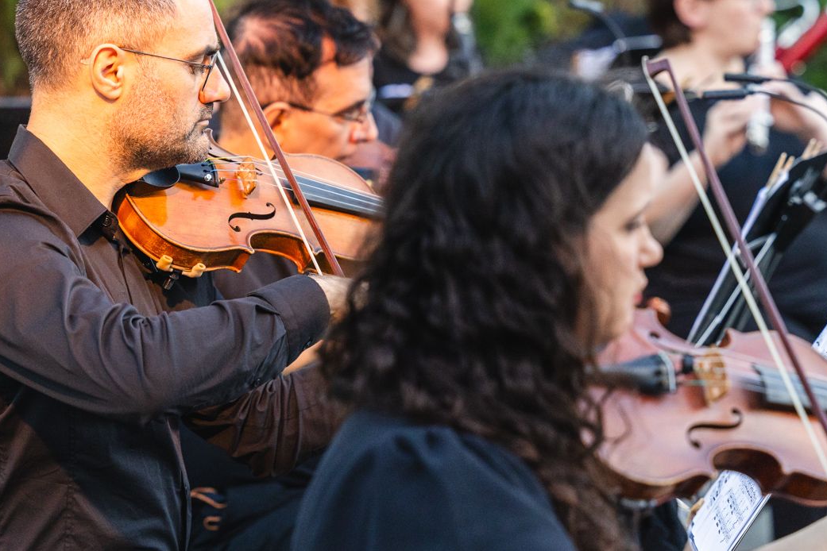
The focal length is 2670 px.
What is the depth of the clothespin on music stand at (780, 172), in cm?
498.4
